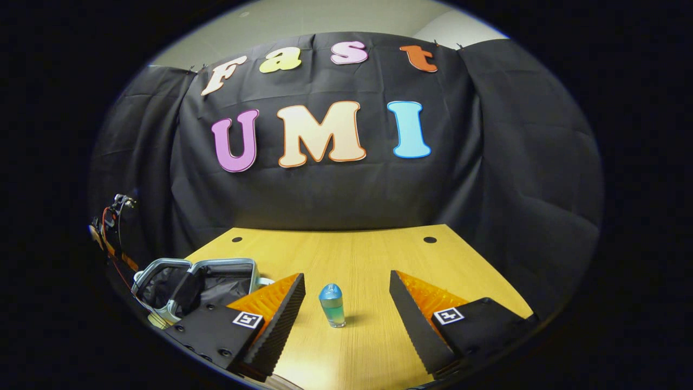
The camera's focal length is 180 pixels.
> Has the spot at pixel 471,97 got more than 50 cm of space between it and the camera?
Yep.
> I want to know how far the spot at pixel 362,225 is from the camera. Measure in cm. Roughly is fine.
Its depth is about 76 cm.
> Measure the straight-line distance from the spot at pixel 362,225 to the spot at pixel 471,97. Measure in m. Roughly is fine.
Straight line: 1.03 m.
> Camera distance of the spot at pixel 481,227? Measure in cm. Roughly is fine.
Depth: 77 cm.
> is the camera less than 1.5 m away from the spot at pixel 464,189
Yep.
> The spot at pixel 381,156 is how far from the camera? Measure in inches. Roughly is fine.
Approximately 27 in.
